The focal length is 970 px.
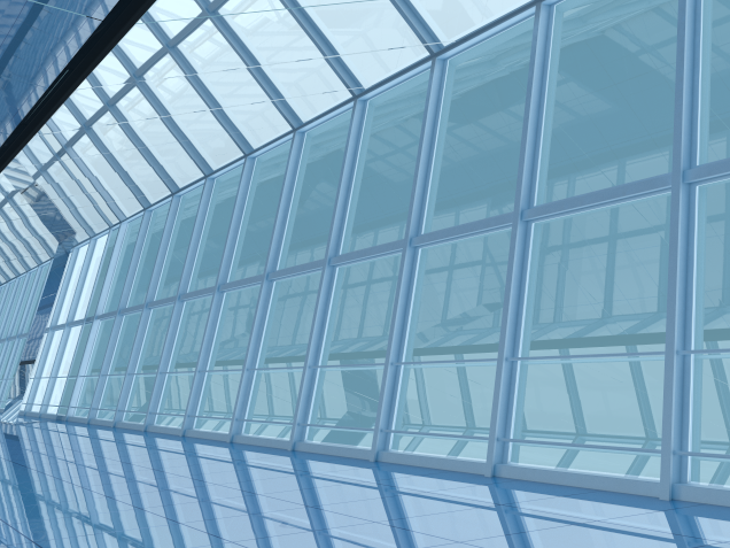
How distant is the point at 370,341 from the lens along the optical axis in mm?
38331

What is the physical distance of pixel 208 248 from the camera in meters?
36.2

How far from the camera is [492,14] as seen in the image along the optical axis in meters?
10.1

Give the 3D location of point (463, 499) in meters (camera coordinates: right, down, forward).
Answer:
(0.70, 1.58, 7.82)

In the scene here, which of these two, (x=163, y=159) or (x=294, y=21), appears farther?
(x=163, y=159)

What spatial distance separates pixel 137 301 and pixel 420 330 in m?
11.3

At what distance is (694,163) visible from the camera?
786 centimetres

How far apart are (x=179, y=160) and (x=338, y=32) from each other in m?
6.82

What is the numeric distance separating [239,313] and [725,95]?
33.5 metres

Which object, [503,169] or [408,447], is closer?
[408,447]

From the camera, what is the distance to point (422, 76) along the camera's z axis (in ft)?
150

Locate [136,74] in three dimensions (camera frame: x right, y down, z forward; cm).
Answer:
(-214, -182, 883)

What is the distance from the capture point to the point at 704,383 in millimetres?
51553

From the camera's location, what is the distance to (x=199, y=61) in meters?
8.94

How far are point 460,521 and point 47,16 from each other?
456 centimetres

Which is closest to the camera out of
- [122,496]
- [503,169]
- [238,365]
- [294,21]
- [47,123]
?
[294,21]

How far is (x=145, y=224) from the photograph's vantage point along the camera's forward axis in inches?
872

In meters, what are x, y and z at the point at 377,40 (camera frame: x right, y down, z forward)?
(0.15, -2.41, 10.03)

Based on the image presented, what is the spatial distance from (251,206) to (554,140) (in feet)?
61.2

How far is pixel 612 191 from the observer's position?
8.52 m

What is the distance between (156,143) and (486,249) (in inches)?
1286

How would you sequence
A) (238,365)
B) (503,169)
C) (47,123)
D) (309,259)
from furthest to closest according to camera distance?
(503,169), (309,259), (238,365), (47,123)

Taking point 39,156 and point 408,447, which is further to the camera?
point 408,447
